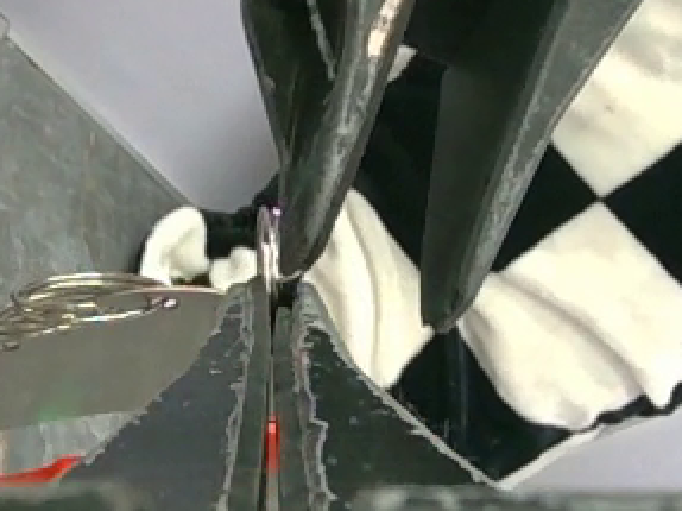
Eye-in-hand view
<question>Say the depth of pixel (516, 402). In mm, please. Digits only.</question>
<answer>654</answer>
<question>How far does the camera sit from pixel (640, 39) in mm? Digits only.</question>
<answer>529</answer>
<question>Is the camera closer to pixel (160, 419) than to pixel (502, 409)?</question>
<answer>yes</answer>
<question>How far is pixel (673, 184) from me, looking through this camera in mm? Digits only.</question>
<answer>550</answer>
<question>What's the depth to pixel (86, 129) in mm? Digits only.</question>
<answer>658</answer>
<question>What distance is pixel (390, 39) from the camera at in mm? Digits only.</question>
<answer>181</answer>
<question>In the actual world, pixel (516, 402) is how far from pixel (502, 409) in mm? Digits only.</question>
<answer>13</answer>
